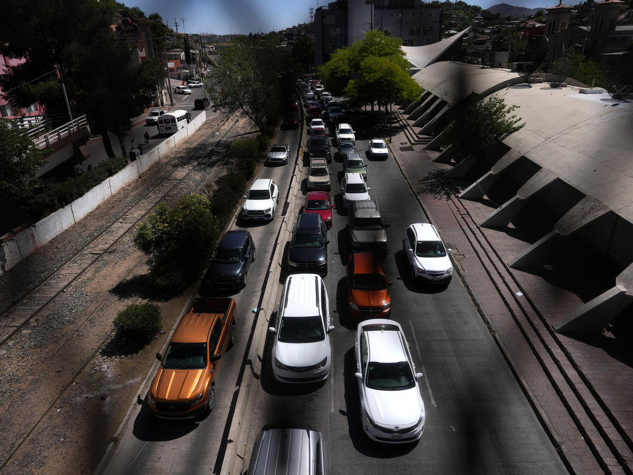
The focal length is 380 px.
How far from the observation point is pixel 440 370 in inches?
525

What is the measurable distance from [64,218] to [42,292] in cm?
765

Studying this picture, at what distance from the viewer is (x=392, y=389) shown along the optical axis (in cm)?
1141

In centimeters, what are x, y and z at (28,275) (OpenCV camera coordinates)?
(-1428, 187, 1905)

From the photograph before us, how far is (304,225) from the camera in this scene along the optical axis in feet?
66.0

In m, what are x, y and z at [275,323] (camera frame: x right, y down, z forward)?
(-1.65, 3.41, 15.28)

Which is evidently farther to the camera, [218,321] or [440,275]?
[440,275]

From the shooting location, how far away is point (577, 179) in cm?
1839

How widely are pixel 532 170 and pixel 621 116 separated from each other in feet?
17.5

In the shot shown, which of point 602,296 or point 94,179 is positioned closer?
point 602,296

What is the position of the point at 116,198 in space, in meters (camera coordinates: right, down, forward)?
(-15.05, -2.92, 28.89)

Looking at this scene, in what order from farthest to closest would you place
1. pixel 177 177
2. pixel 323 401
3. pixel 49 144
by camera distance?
1. pixel 177 177
2. pixel 49 144
3. pixel 323 401

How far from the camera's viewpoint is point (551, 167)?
20.7 m

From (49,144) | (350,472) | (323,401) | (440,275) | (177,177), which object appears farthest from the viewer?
(177,177)

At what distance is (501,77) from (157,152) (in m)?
33.2

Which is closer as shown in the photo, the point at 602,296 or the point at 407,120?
the point at 602,296

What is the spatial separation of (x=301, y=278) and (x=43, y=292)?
12.1 meters

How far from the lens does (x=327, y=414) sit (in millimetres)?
11906

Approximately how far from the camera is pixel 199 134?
48469mm

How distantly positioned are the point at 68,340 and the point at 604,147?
1004 inches

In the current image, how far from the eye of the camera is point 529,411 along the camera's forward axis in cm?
1172

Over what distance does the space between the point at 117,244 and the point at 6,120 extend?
28.2 ft

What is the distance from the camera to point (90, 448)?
10789 millimetres
